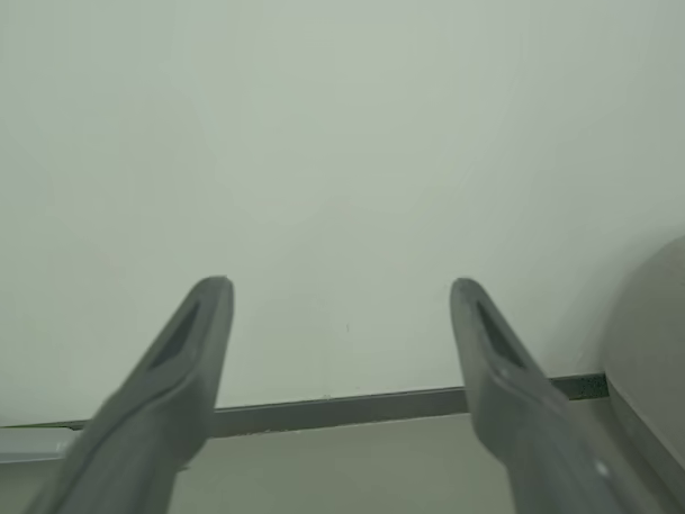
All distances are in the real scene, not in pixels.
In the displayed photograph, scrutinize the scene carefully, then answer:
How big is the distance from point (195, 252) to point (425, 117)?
0.954 ft

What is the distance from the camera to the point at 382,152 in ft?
1.93

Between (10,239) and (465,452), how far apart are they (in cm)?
61.1

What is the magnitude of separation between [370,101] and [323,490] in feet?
1.52

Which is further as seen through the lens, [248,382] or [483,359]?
[248,382]

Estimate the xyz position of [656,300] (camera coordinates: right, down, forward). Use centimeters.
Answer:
(36.8, 5.2, 63.4)

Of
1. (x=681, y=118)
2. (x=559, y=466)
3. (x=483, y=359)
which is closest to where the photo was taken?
(x=559, y=466)

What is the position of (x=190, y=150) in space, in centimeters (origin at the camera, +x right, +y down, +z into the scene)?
(-15.4, -10.9, 55.2)

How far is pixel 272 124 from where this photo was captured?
55.4 cm

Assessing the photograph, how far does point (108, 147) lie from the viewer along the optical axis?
21.13 inches

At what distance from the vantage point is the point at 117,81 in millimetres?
511

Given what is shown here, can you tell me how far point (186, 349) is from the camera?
0.299 feet

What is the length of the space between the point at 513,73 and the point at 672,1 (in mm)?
180

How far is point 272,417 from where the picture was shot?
733 millimetres

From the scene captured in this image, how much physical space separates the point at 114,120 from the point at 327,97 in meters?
0.21

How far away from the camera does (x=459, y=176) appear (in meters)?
0.62

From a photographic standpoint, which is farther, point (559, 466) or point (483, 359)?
point (483, 359)

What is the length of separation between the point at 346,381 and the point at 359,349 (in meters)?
0.06

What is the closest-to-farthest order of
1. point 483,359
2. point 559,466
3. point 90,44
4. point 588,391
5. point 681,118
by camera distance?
point 559,466 < point 483,359 < point 90,44 < point 681,118 < point 588,391

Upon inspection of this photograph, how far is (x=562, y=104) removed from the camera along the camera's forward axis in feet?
1.96

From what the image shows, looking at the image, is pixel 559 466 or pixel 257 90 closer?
pixel 559 466

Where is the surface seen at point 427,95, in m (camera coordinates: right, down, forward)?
(0.088, -0.167, 0.567)

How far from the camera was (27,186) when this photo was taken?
0.54 meters
